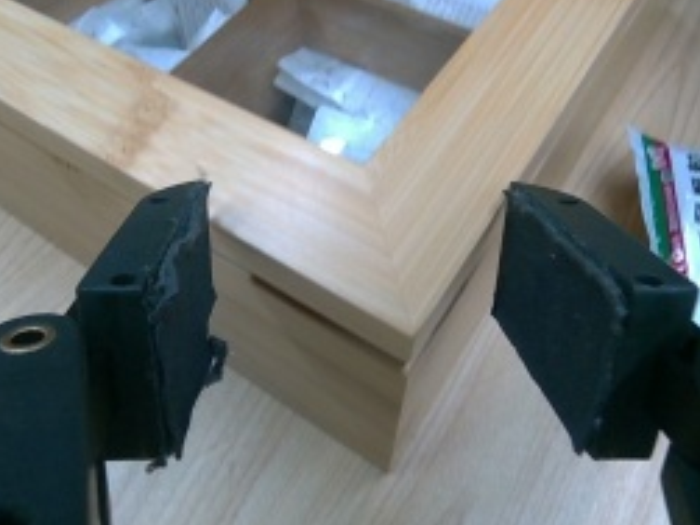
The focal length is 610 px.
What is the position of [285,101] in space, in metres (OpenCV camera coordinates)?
(-0.019, -0.047, 0.176)

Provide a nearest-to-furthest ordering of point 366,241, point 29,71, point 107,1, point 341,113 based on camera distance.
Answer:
point 366,241 → point 29,71 → point 341,113 → point 107,1

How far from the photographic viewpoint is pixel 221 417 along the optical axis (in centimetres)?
17.3

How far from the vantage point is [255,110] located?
0.166 metres

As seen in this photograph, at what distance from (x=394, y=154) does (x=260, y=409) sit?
0.324 feet

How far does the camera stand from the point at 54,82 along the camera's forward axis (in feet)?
0.389

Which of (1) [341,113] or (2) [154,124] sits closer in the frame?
(2) [154,124]

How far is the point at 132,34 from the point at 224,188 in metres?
0.114

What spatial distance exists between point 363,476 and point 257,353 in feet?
0.155

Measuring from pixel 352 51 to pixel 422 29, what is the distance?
23 millimetres

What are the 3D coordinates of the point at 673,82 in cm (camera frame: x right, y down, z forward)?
(12.6, -7.1, 24.1)

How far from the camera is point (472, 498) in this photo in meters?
0.162

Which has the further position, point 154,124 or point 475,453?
point 475,453

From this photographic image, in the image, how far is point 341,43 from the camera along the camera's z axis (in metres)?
0.164

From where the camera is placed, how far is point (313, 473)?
6.51 inches

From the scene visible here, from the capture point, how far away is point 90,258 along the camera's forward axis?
0.185 m

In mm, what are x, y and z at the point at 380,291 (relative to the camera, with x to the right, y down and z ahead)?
(5, 4, 95)

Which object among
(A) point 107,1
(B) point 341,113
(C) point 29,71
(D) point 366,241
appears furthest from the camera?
(A) point 107,1

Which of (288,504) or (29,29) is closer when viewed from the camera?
(29,29)

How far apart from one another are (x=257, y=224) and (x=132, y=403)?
0.034 metres

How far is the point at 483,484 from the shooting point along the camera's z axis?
164mm

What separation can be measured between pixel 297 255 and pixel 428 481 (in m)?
0.097

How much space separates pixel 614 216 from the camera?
8.21 inches
